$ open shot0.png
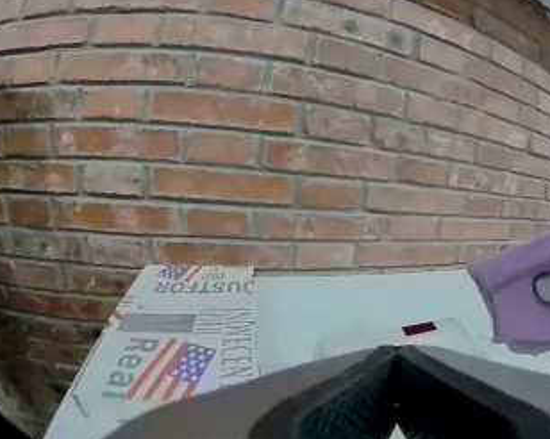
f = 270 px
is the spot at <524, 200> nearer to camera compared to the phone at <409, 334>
no
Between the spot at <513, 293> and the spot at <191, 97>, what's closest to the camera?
the spot at <513, 293>
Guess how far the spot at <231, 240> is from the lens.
approximately 19.3 inches
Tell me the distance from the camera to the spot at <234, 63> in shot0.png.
approximately 16.4 inches
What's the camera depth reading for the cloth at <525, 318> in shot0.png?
approximately 6.6 inches
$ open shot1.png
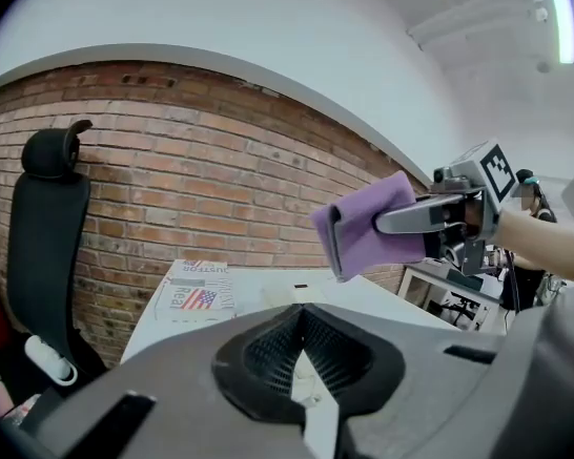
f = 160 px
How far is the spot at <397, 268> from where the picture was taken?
approximately 43.2 inches
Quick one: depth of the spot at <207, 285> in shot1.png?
approximately 14.8 inches
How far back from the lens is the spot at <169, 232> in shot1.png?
approximately 19.1 inches
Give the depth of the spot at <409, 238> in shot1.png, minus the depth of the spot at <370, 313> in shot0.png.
-8.7 inches
